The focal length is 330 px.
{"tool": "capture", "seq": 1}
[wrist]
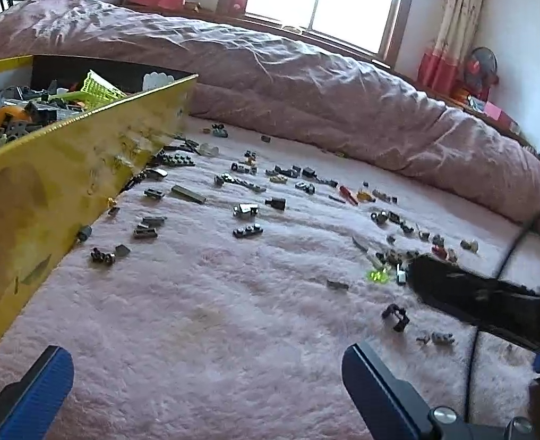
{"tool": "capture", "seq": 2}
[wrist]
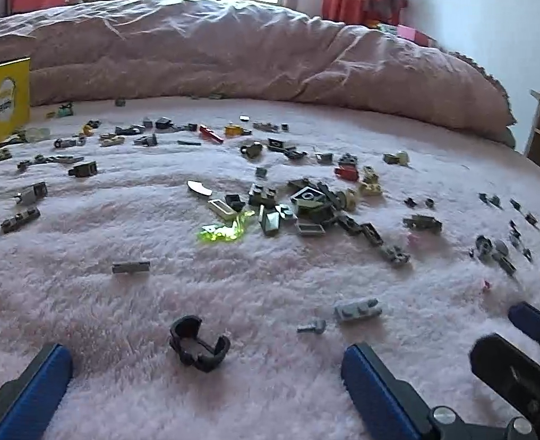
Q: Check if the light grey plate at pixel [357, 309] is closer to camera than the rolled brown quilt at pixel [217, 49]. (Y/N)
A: Y.
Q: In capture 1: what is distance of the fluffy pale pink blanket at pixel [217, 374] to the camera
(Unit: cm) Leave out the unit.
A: 13.8
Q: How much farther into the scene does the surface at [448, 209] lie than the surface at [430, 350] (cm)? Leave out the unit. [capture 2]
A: 12.5
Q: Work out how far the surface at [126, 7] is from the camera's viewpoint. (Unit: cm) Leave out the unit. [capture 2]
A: 53.0
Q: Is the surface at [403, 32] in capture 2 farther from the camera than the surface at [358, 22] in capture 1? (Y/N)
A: N.
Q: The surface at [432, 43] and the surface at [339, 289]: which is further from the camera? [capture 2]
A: surface at [432, 43]
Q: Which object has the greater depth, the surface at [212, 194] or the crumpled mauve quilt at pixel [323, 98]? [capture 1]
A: crumpled mauve quilt at pixel [323, 98]
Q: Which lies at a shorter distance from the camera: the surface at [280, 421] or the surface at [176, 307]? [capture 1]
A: surface at [280, 421]
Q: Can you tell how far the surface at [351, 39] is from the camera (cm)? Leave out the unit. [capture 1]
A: 259.7
